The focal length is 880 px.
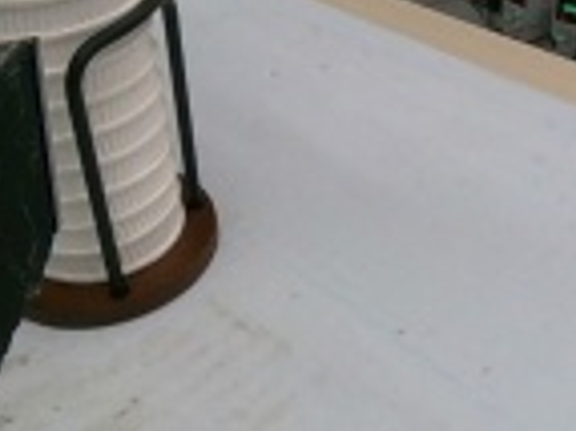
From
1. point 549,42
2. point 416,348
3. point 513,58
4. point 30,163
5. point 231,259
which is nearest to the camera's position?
point 30,163

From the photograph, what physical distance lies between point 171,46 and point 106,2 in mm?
48

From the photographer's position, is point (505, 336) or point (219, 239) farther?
point (219, 239)

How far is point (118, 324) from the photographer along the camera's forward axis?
1.229 feet

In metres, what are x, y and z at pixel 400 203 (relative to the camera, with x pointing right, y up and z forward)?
(0.055, 0.007, 0.430)

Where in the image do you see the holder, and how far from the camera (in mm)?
[126, 159], 352 mm

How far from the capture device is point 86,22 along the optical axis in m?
0.31

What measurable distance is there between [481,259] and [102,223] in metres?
0.17

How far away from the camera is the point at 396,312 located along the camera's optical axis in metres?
0.37

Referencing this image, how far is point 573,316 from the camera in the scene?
1.182 ft

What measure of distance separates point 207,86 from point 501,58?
7.60 inches

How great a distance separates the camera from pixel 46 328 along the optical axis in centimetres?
37.6

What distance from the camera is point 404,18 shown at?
0.64 metres

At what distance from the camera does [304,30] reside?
594mm

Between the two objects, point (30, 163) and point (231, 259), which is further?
point (231, 259)

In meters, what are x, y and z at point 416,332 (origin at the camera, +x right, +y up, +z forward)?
(0.052, -0.047, 0.360)

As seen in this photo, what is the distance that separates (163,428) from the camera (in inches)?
12.97

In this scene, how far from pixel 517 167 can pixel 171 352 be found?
20.2 centimetres
